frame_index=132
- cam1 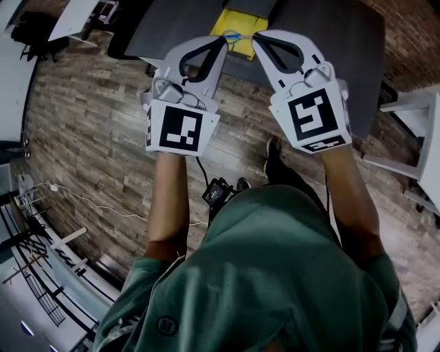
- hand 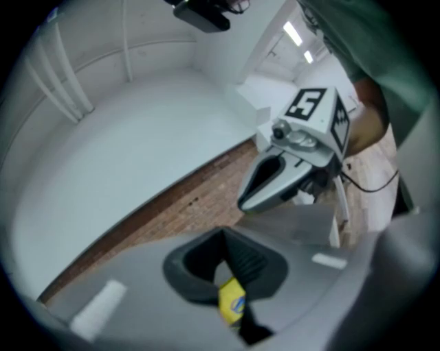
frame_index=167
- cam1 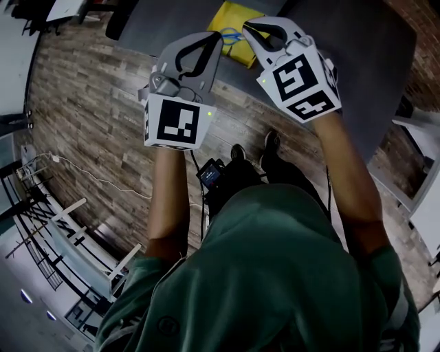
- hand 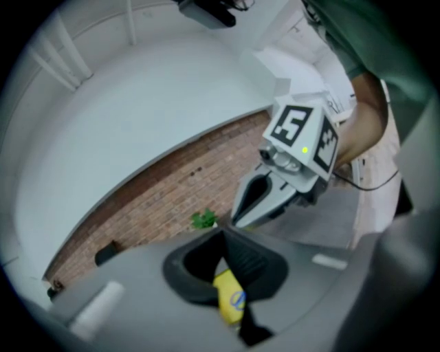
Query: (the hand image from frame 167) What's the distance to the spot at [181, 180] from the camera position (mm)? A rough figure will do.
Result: roughly 715 millimetres
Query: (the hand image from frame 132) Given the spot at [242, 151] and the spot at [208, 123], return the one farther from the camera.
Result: the spot at [242, 151]
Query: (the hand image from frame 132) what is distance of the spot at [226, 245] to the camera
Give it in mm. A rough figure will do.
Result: roughly 97 millimetres
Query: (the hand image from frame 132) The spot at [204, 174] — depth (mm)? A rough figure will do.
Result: roughly 845 millimetres
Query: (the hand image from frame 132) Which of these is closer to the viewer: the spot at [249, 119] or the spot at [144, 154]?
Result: the spot at [144, 154]
